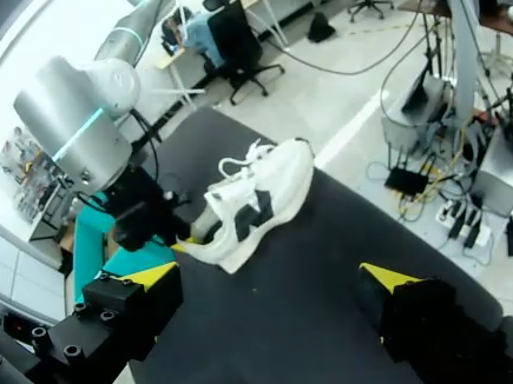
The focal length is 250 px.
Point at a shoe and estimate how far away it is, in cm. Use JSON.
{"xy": [258, 198], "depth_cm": 41.5}
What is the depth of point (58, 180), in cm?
208.6
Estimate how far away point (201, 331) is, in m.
0.423
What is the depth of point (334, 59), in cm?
223.7
